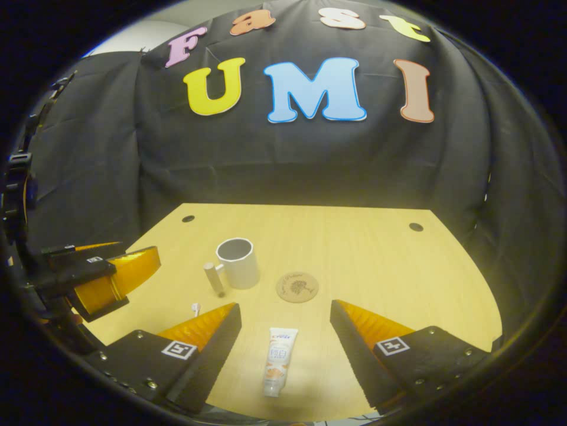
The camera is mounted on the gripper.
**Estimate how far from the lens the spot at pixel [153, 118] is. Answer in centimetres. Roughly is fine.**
76 cm.

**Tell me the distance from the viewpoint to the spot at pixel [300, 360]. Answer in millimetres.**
196 mm.

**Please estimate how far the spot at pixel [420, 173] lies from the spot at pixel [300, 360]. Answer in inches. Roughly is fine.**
29 in.

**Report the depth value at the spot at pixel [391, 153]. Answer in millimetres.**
583 mm.

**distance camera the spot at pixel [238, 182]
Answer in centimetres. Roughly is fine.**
82 cm.

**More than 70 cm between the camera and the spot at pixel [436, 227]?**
No.

